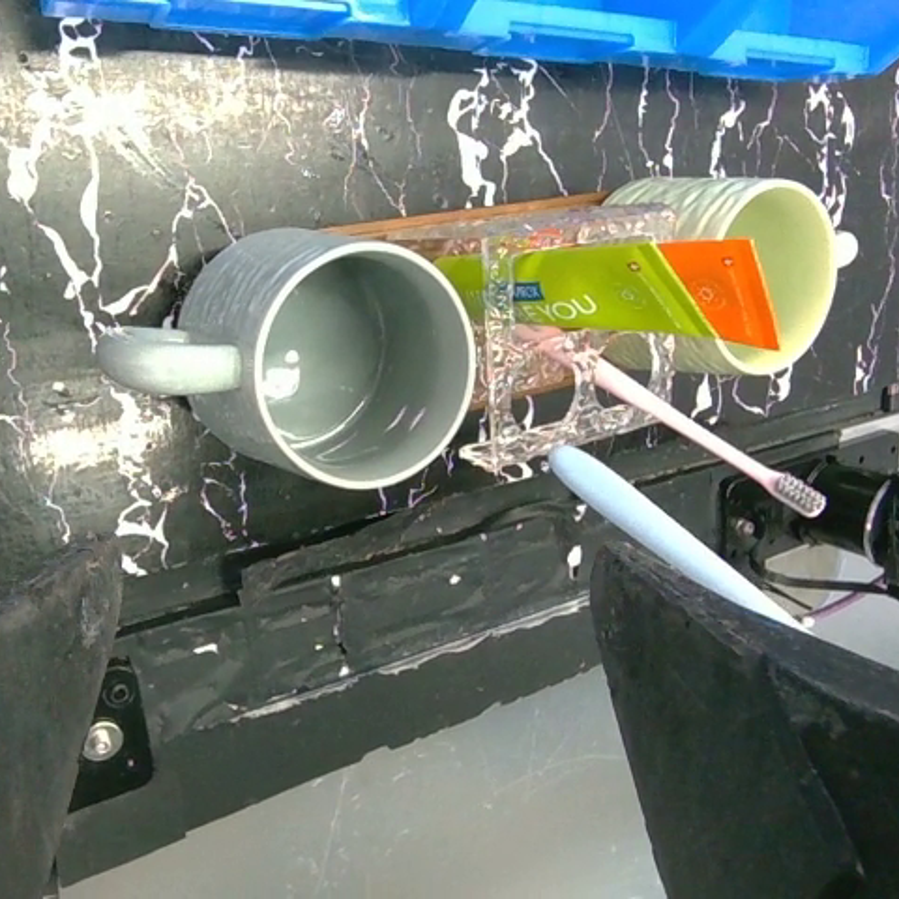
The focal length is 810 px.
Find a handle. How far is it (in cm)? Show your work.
Location: (156, 364)
Endpoints: (98, 361), (240, 361)
Size in pixels = 240 - 98 = 142 px
Actual size ≈ 5.0 cm
Distance = focal length · actual size / size in pixels = 810 · 5.0 / 142 = 28.5 cm
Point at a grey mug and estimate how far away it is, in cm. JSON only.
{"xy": [317, 351], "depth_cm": 38.1}
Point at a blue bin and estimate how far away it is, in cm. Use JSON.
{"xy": [740, 38], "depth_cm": 41.4}
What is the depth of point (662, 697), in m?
0.114
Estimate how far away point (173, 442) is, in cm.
38.3
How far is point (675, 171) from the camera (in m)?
0.487
